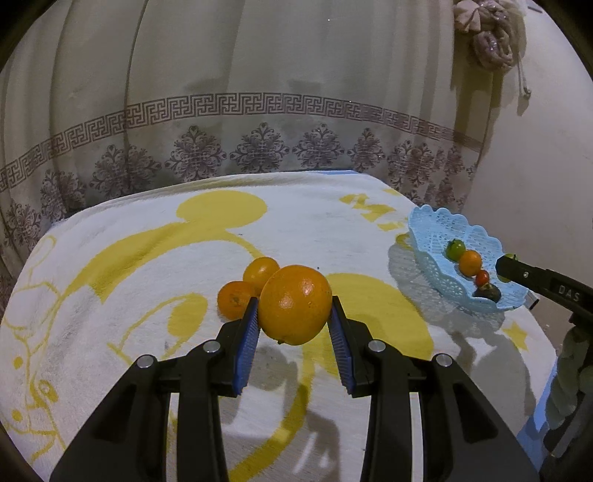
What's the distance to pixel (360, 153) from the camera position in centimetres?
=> Close to 61.2 cm.
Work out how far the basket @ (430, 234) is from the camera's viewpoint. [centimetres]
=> Somewhere near 31.9 cm.
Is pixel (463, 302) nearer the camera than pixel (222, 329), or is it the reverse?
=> Pixel (222, 329), by the look of it.
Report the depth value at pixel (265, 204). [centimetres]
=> Depth: 38.6 cm.
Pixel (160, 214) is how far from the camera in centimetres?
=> It's about 32.9 cm away.
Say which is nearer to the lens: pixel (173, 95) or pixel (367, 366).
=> It's pixel (367, 366).
